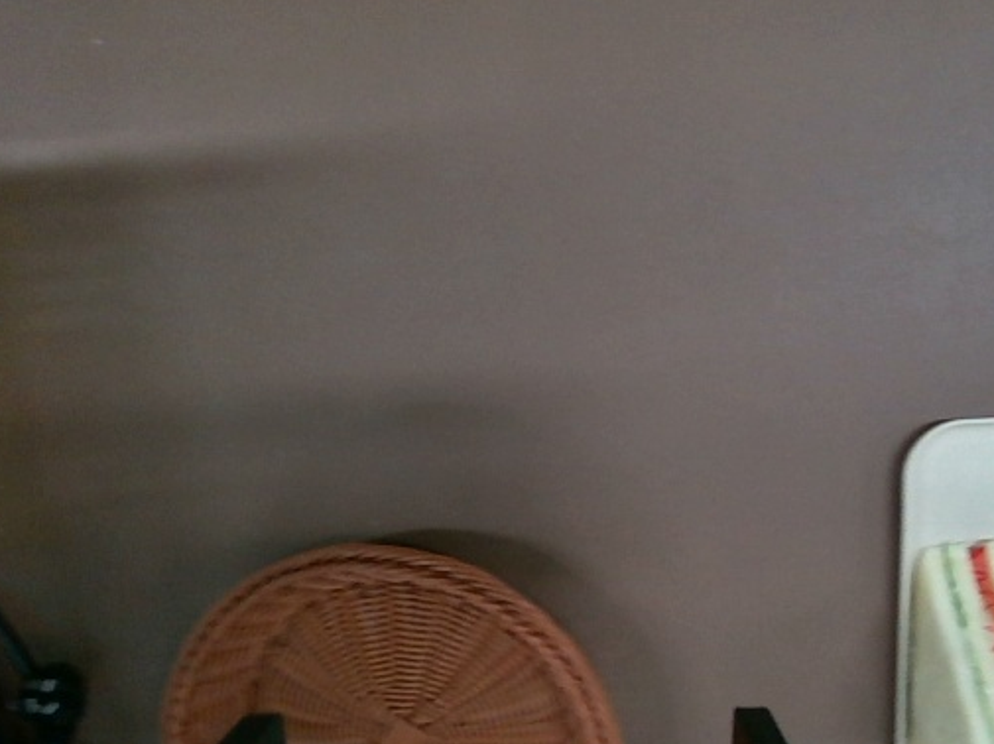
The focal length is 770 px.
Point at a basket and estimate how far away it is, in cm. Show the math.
Position in the image: (396, 719)
Edges: (164, 735), (619, 735)
Apparent size = 619 - 164 = 455 px
Actual size ~ 28.5 cm
Distance = focal length * actual size / apparent size = 770 * 28.5 / 455 = 48.2 cm
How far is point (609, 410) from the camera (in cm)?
47.1
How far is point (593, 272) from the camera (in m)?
0.455
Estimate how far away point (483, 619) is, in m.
0.491
